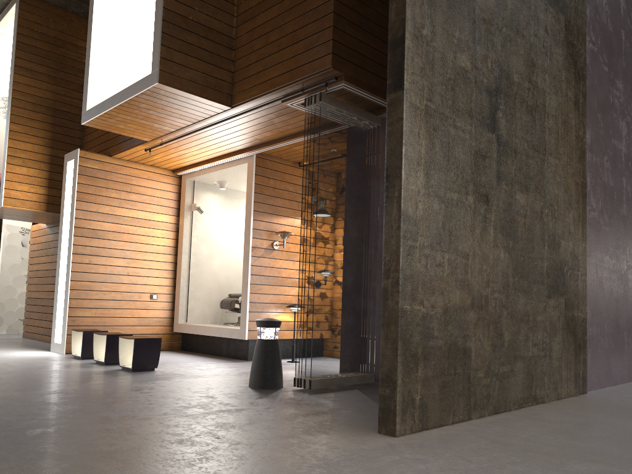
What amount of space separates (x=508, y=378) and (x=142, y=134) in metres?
5.55

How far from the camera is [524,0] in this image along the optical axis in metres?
5.08

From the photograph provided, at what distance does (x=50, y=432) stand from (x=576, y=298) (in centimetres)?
503

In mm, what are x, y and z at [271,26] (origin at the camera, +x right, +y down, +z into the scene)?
(-471, -2544, 5840)

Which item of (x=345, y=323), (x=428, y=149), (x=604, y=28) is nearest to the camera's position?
(x=428, y=149)

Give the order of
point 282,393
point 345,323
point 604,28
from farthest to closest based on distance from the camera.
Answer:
point 604,28 → point 345,323 → point 282,393

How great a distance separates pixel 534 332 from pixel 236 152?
4930mm

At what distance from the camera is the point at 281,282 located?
8290mm

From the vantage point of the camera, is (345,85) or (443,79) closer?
(443,79)

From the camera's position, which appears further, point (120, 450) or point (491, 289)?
point (491, 289)

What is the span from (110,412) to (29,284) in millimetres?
8079

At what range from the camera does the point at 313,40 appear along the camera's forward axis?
534 cm

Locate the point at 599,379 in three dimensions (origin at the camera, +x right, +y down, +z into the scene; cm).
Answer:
(326, 133, 629)

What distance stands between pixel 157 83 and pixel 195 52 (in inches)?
25.4

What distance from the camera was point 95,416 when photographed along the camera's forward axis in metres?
3.87

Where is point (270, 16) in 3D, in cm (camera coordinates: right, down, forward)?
(-49, -265, 587)

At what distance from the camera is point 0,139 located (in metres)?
9.90

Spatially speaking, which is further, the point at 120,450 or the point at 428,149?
the point at 428,149

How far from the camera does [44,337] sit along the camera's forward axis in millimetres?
10064

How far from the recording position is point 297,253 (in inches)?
337

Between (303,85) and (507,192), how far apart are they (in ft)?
7.53

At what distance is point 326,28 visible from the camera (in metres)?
5.22

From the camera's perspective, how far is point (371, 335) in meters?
5.97
